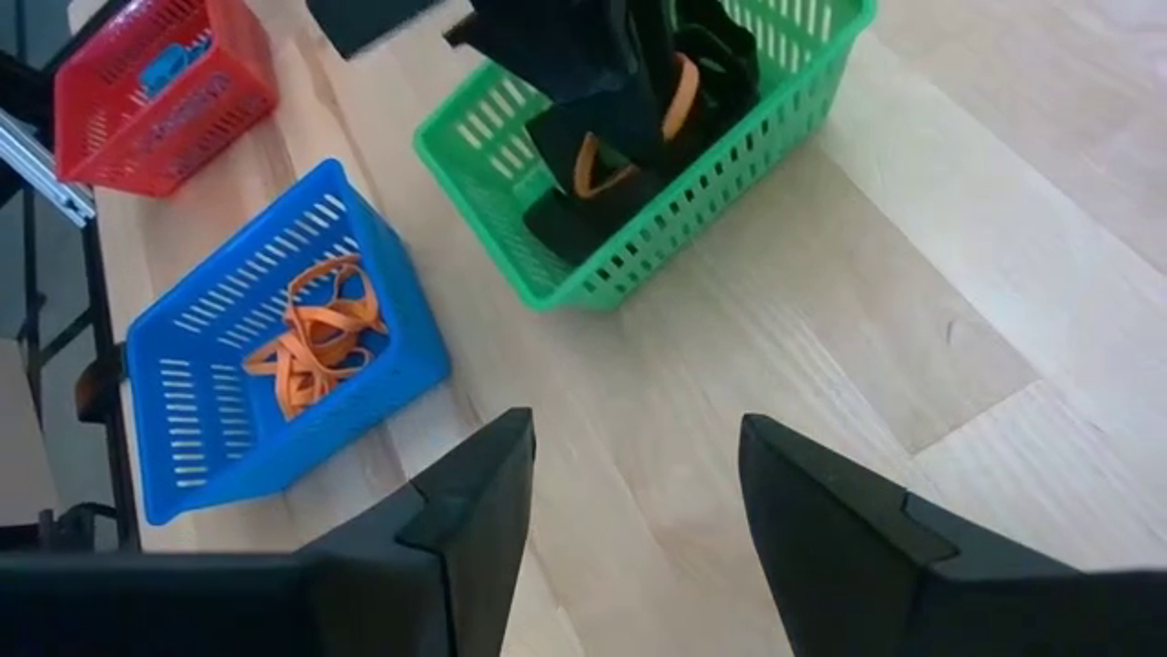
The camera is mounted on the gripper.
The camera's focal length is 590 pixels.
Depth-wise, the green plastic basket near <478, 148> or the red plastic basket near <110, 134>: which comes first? green plastic basket
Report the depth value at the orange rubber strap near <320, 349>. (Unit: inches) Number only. 11.4
